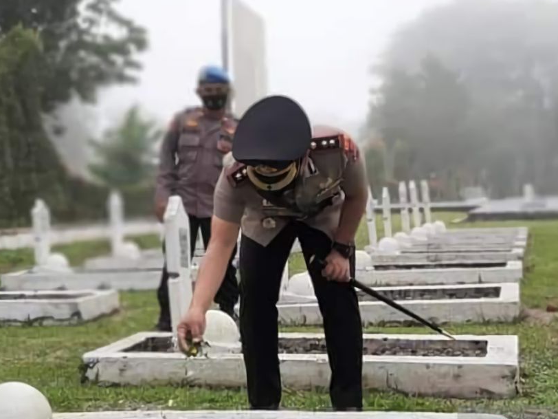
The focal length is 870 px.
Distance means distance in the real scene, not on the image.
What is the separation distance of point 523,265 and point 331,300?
1637 millimetres

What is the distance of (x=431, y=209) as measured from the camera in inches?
165

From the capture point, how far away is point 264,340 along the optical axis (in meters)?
3.18

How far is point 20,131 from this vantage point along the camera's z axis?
9.11 meters

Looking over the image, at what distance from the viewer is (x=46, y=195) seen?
13678 mm

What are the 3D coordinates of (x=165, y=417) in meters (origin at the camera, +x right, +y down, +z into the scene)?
(-0.40, 0.74, 3.09)

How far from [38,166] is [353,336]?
952 cm

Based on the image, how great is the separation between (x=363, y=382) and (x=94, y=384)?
136cm

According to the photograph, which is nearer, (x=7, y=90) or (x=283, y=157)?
(x=283, y=157)

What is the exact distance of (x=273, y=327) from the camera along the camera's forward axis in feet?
10.5

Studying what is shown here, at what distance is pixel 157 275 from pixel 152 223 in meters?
10.9

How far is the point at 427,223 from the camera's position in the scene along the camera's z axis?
4.17 metres

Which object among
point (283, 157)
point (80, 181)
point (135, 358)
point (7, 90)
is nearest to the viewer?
point (283, 157)

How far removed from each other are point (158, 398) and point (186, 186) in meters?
1.67

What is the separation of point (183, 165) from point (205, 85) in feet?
1.85

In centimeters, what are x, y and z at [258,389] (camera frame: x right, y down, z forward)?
(-8, 67, 324)

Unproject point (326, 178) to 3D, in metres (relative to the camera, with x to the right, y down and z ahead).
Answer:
(0.16, -0.10, 2.93)

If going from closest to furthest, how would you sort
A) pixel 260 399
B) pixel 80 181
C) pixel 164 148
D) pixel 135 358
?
1. pixel 260 399
2. pixel 135 358
3. pixel 164 148
4. pixel 80 181

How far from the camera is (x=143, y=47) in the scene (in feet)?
49.8

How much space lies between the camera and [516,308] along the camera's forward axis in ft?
13.3

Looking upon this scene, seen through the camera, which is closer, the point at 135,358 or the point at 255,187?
the point at 255,187

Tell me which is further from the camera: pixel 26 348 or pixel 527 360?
pixel 26 348

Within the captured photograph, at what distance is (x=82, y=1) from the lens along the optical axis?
7164 millimetres
